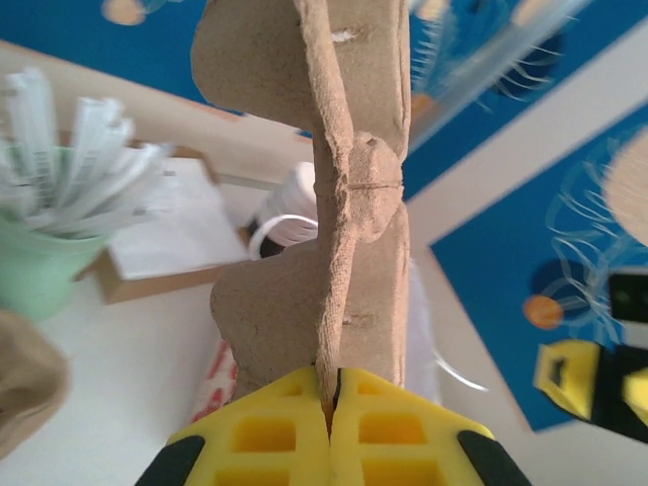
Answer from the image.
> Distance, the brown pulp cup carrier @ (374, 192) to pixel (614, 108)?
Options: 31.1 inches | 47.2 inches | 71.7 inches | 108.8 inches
31.1 inches
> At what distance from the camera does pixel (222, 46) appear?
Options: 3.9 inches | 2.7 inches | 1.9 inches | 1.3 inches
3.9 inches
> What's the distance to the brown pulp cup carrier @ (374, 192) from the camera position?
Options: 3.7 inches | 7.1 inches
3.7 inches
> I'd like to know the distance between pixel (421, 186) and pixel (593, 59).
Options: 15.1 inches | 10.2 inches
15.1 inches
